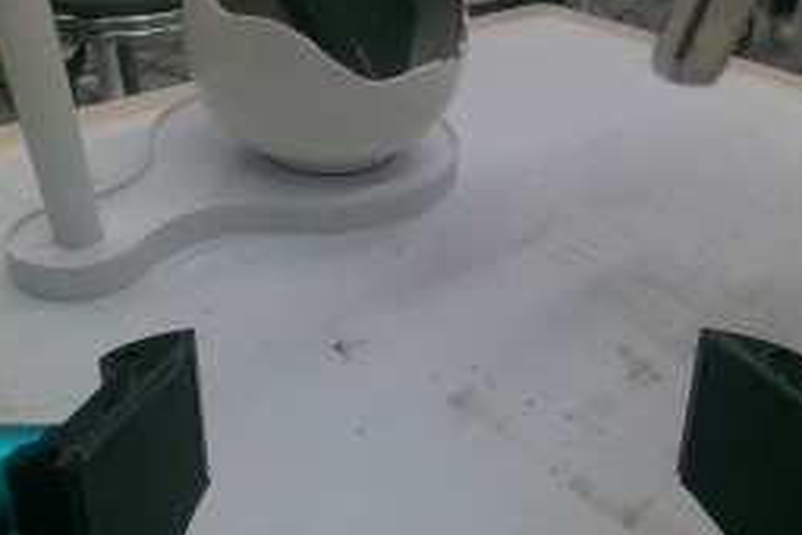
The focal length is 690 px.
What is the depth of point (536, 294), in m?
0.301
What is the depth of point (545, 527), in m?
0.209
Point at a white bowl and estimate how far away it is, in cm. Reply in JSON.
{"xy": [325, 121], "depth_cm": 30.3}
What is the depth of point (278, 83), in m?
0.291
